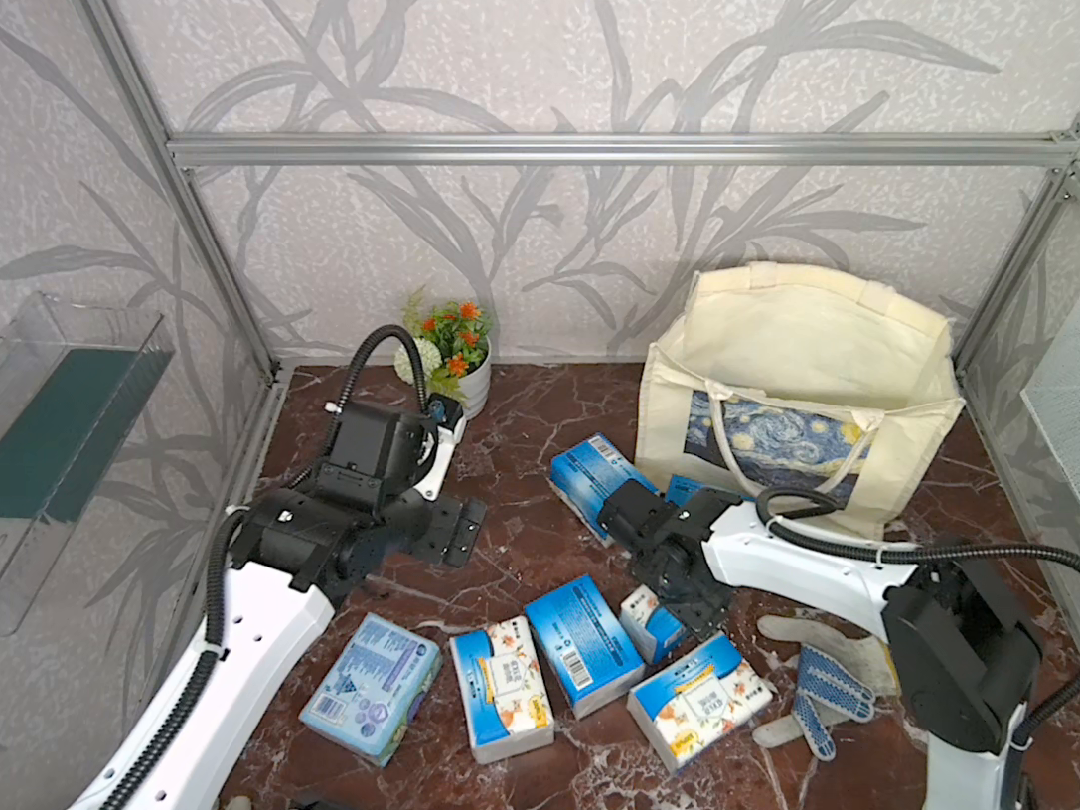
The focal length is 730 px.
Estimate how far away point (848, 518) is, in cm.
97.6
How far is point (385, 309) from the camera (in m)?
1.184
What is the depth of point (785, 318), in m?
0.985
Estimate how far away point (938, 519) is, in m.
1.040
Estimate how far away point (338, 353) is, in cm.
126.1
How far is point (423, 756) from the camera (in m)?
0.834
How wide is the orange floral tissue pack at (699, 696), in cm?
8.3
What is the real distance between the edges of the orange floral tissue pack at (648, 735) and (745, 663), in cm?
13.6
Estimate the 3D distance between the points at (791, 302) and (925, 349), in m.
0.176
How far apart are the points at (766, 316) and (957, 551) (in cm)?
52.7
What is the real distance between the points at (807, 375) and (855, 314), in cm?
11.7
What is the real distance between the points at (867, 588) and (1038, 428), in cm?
52.2
